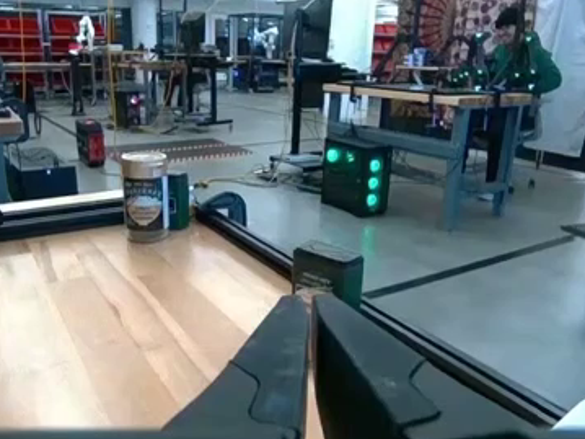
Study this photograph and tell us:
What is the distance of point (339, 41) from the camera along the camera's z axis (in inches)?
177.25

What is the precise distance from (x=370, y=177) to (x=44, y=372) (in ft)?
11.040

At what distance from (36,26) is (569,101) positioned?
4.813m

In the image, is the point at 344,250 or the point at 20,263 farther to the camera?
the point at 20,263

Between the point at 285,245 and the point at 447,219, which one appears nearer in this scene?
the point at 285,245

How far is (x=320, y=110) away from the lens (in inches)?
191.87

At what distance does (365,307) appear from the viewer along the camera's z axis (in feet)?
1.613

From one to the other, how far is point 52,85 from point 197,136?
1524mm

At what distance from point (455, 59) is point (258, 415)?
4.424 m

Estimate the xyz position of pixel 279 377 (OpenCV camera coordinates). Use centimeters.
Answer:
(-0.2, 2.1, 7.0)

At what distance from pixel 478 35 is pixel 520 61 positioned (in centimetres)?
36.6

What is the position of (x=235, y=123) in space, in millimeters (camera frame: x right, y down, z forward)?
(-617, -1021, 5639)

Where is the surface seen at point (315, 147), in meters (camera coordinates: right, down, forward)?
(0.204, -0.672, 5.046)

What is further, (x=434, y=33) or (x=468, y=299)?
(x=434, y=33)

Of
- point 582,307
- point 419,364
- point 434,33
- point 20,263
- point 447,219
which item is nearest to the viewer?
point 419,364

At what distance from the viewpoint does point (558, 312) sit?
8.231 ft

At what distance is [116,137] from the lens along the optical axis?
16.991 feet

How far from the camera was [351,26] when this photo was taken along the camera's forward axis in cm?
447.4

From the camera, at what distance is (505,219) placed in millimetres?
3879

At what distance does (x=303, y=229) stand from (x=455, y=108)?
1.211 m

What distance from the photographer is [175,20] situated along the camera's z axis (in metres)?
5.303

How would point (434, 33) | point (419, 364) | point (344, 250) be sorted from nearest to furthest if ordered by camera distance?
1. point (419, 364)
2. point (344, 250)
3. point (434, 33)

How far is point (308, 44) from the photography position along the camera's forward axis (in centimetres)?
459.3
